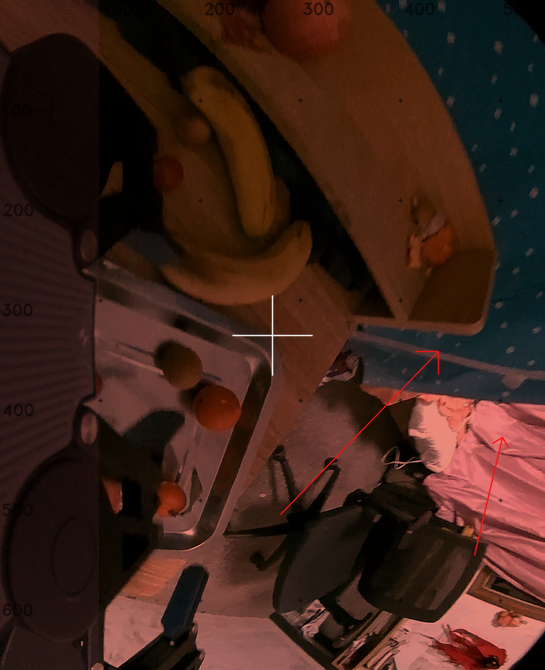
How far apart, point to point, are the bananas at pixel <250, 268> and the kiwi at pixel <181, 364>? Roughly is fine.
81 mm
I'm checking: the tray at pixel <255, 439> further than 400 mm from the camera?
no
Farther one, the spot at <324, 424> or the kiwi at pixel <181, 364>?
the spot at <324, 424>
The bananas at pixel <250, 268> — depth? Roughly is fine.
211 mm
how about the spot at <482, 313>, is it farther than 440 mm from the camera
no
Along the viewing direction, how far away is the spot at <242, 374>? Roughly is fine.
247 mm
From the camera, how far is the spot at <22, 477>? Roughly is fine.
37 mm
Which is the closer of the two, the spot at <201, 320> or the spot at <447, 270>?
the spot at <201, 320>
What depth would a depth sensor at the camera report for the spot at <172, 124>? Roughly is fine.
192 mm
